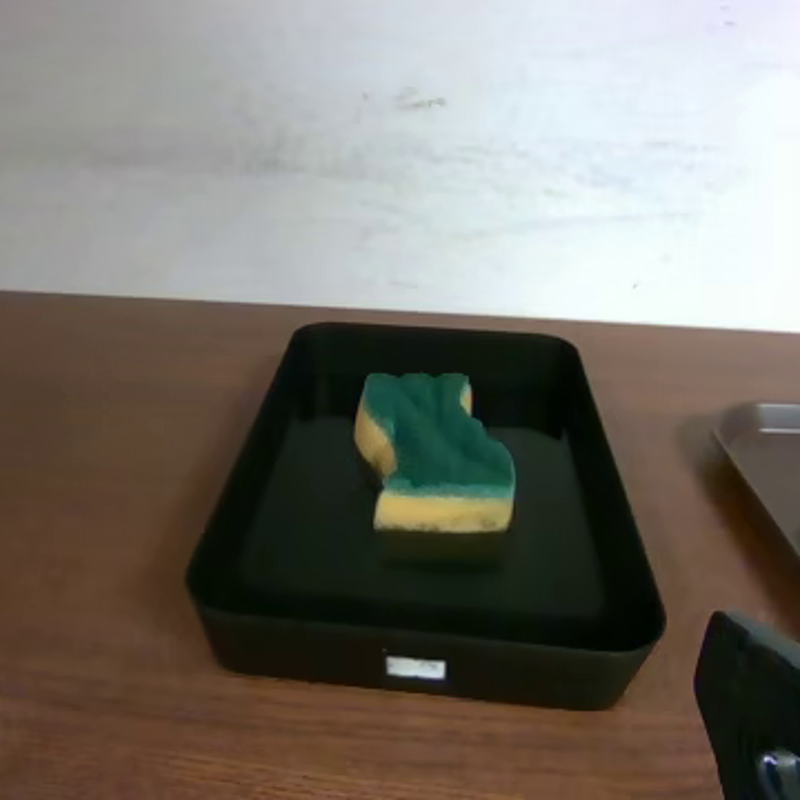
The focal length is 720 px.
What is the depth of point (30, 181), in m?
0.62
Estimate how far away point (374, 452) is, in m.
0.41
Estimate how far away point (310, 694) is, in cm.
28.9
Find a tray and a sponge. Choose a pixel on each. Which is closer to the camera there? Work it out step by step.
Tray: pixel (463, 641), depth ≈ 26.0 cm
Sponge: pixel (432, 454), depth ≈ 38.0 cm
Depths: 26.0 < 38.0
Closer: tray
